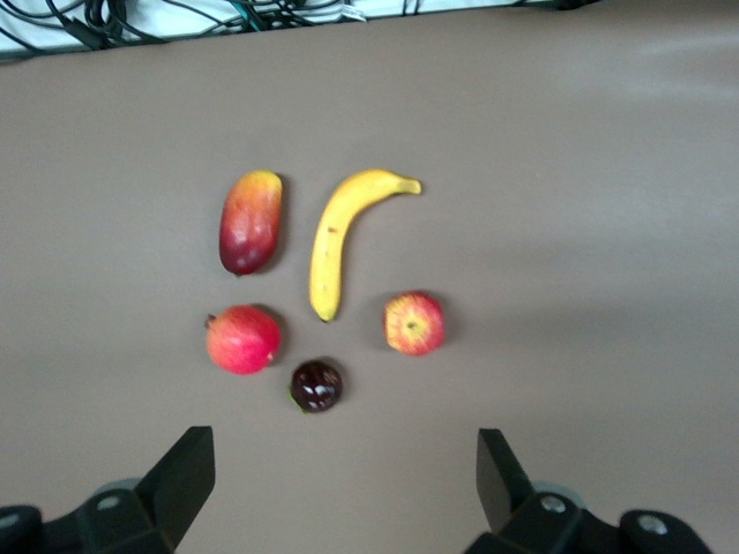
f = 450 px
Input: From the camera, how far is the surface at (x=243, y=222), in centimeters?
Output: about 48.5 cm
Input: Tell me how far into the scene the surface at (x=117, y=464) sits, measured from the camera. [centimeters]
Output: about 57.2 cm
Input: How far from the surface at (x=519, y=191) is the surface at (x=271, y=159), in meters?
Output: about 0.291 m
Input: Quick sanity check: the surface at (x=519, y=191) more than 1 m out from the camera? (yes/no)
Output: no
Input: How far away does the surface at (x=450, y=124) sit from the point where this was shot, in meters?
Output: about 0.513 m
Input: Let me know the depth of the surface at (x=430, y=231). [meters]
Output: about 0.524 m
